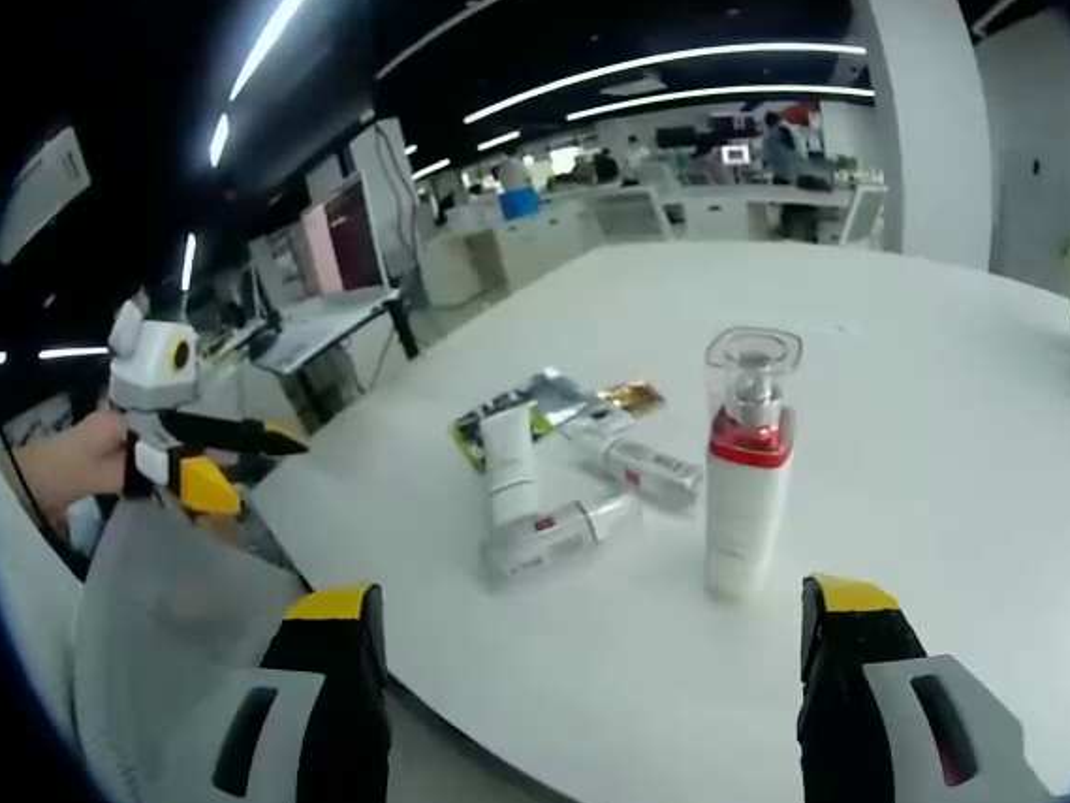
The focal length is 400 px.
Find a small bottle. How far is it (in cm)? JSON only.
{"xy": [525, 546], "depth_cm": 26.7}
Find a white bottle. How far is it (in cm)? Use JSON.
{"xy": [751, 448], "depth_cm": 16.0}
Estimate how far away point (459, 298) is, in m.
3.688
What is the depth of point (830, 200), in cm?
186.7
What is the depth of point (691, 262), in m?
0.887
